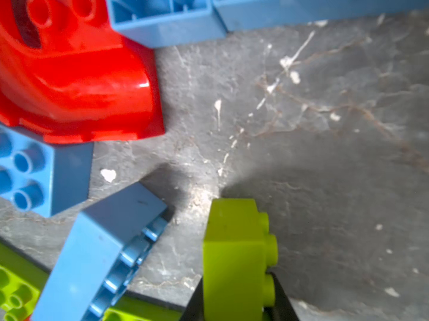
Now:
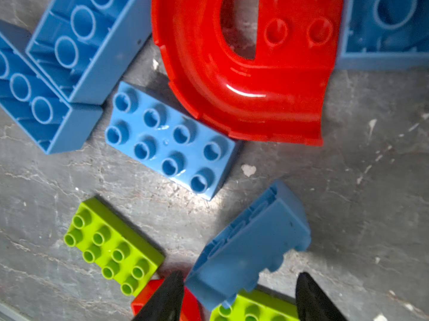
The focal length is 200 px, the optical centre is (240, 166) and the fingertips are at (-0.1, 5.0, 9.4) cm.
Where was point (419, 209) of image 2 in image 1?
[288, 196]
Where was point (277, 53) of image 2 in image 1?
[56, 36]
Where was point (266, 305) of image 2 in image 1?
[153, 320]
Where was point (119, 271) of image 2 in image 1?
[4, 301]
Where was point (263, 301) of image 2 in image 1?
[150, 316]
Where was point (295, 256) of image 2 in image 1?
[179, 262]
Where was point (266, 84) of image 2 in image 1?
[70, 75]
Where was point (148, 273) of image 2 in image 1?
[30, 300]
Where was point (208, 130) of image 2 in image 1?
[24, 138]
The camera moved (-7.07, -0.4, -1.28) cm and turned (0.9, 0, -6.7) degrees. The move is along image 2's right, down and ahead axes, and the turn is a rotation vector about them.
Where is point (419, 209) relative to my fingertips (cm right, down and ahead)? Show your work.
In image 1: (288, 196)
Lens distortion: small
Without the rotation = (288, 196) rotated by (-0.9, 0, 6.7) degrees = (284, 205)
Parallax in x = 284 − 419 = -135 px
Pixels from centre = 284 − 240 = 44 px
Depth = (focal length × move right − pixels from centre × move ahead) / parallax = (200 × (-7.07) − 44 × (-1.28)) / (-135) = (-1414 − (-56.32)) / (-135) = -1357.68 / (-135) = 10.1 cm
Right of the camera ≈ 9.1 cm
Down from the camera ≈ 2.0 cm
Offset = (right, down, depth) − fingertips = (9.1, 2.0, 10.1) − (-0.1, 5.0, 9.4) = (9.2, -3.0, 0.7) cm
Is that point where the fingertips would close? no
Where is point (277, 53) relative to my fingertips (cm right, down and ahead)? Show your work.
In image 1: (56, 36)
Lens distortion: small
Without the rotation = (56, 36) rotated by (-0.9, 0, 6.7) degrees = (74, 20)
Parallax in x = 74 − 277 = -203 px
Pixels from centre = 74 − 240 = -166 px
Depth = (focal length × move right − pixels from centre × move ahead) / parallax = (200 × (-7.07) − (-166) × (-1.28)) / (-203) = (-1414 − 212.48) / (-203) = -1626.48 / (-203) = 8.0 cm
Right of the camera ≈ 1.5 cm
Down from the camera ≈ -4.3 cm
Offset = (right, down, depth) − fingertips = (1.5, -4.3, 8.0) − (-0.1, 5.0, 9.4) = (1.6, -9.3, -1.4) cm
Is that point where the fingertips would close? no
